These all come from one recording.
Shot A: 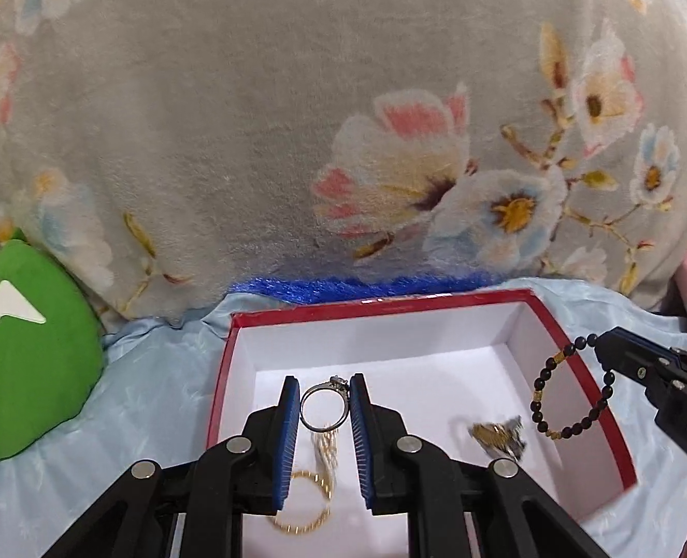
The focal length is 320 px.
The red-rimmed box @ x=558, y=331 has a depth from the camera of twenty-seven centimetres.
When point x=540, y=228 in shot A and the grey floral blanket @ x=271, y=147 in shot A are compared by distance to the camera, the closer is the grey floral blanket @ x=271, y=147 in shot A.
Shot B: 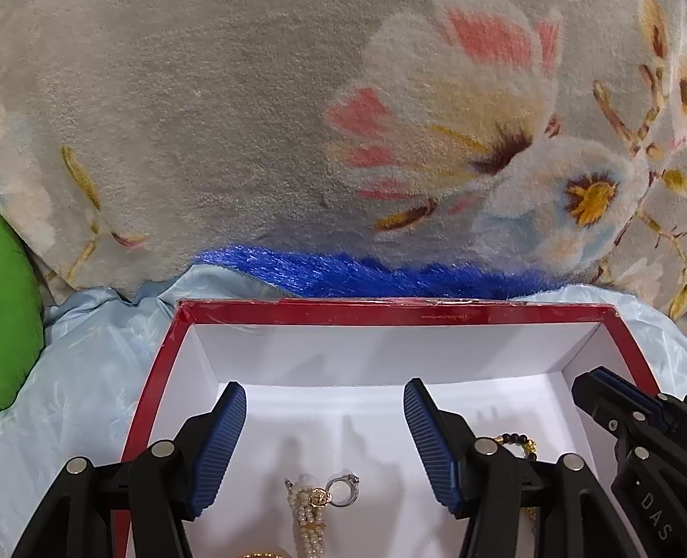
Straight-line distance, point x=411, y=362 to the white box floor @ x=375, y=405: four centimetres.
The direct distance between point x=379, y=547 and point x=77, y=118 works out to thirty-seven centimetres.
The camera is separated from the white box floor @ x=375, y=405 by twenty-two centimetres.
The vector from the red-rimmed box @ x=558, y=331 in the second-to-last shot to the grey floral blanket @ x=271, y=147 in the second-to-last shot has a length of thirty-five centimetres.
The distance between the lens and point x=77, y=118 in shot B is sixteen centimetres.
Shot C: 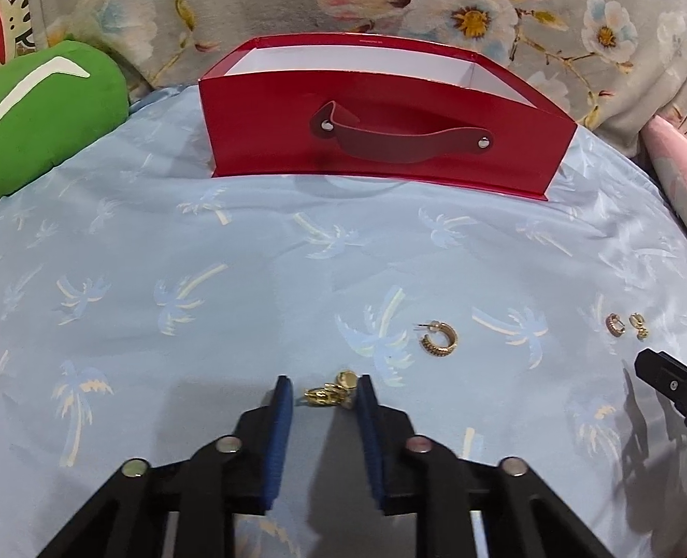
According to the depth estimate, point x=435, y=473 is six centimetres from the camera.
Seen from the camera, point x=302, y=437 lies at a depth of eleven centimetres.
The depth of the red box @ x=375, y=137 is twenty centimetres.
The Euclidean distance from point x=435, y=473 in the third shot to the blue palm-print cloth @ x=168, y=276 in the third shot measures seventeen centimetres.
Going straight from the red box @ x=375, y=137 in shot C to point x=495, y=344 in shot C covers fifteen centimetres.
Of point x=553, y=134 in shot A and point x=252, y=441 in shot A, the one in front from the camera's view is point x=252, y=441 in shot A.
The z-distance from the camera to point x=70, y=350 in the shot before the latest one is twenty-three centimetres.
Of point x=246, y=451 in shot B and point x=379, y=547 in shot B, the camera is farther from point x=246, y=451 in shot B.
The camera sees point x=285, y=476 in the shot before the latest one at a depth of eighteen centimetres.
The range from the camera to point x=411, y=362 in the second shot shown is twenty-two centimetres.
